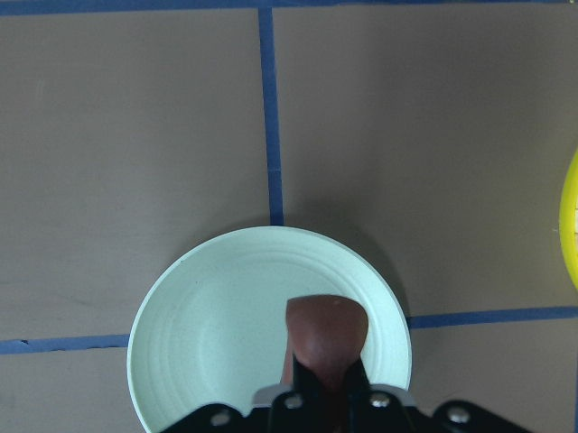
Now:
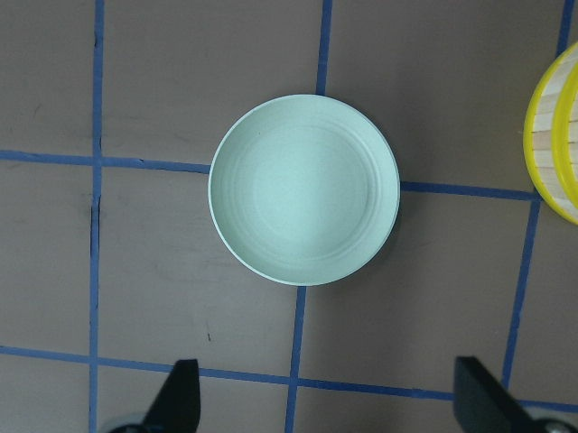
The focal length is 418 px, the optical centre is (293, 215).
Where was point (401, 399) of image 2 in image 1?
out of view
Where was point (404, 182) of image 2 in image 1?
[409, 319]
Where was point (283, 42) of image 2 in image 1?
[212, 148]
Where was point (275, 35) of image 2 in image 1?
[200, 139]
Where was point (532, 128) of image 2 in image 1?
[574, 228]
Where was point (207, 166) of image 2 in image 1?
[124, 337]
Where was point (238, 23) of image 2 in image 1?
[143, 127]
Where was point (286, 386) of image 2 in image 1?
out of view
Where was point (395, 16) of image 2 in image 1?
[367, 95]
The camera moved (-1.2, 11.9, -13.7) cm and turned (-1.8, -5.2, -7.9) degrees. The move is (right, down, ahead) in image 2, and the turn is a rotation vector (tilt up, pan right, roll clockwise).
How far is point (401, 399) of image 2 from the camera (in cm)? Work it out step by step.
Match in image 1: out of view, so can't triangulate
Depth: about 49.0 cm
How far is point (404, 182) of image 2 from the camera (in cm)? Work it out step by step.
Match in image 1: (409, 319)
Lens distortion: small
Corrected for the turn = (409, 319) rotated by (1.8, 5.2, 7.9) degrees = (435, 326)
Shift in y = 326 - 182 = 144 px
Pixels from centre = 326 - 215 = 111 px
Depth = (focal length * move down - pixels from centre * move ahead) / shift = (418 * 11.9 - 111 * (-13.7)) / 144 = (4974.2 - (-1520.7)) / 144 = 6494.9 / 144 = 45.1 cm
